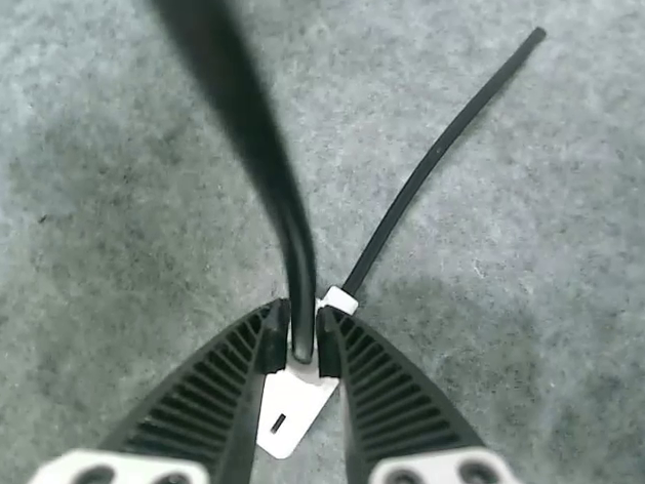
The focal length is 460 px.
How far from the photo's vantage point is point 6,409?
6.93 inches

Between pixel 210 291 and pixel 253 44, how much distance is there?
0.103 m

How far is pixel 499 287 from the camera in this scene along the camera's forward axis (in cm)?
16.9

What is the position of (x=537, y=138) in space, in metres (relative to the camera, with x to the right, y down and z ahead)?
(0.083, -0.040, 0.178)

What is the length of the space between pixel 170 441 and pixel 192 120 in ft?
0.459

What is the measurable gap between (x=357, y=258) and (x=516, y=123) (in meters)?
0.082

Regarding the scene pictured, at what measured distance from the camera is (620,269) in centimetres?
16.7

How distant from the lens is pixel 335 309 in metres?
0.127

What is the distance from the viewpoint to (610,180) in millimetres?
173

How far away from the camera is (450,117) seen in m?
0.182

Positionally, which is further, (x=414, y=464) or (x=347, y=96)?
(x=347, y=96)

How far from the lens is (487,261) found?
0.562 feet

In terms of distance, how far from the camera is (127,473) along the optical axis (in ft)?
0.238

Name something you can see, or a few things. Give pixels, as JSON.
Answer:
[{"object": "thin black wire", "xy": [436, 151]}, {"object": "thick black cord", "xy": [264, 172]}]

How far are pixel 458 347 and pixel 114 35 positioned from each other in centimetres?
19.0

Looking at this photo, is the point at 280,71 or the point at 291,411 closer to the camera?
the point at 291,411

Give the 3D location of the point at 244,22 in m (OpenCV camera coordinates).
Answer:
(-0.033, -0.092, 0.196)

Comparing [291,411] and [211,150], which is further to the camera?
[211,150]
